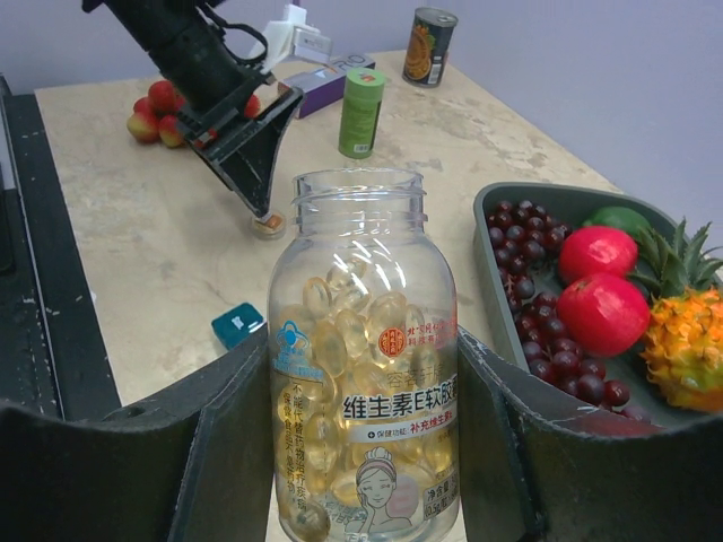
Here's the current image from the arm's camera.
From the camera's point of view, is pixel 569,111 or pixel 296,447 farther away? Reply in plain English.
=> Of the two, pixel 296,447 and pixel 569,111, the farther is pixel 569,111.
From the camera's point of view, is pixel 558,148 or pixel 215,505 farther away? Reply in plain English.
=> Of the two, pixel 215,505 and pixel 558,148, the farther is pixel 558,148.
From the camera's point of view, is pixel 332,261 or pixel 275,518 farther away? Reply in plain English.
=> Of the two, pixel 275,518 and pixel 332,261, the farther is pixel 275,518.
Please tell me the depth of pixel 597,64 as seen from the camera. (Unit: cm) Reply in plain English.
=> The depth at pixel 597,64 is 64.9 centimetres.
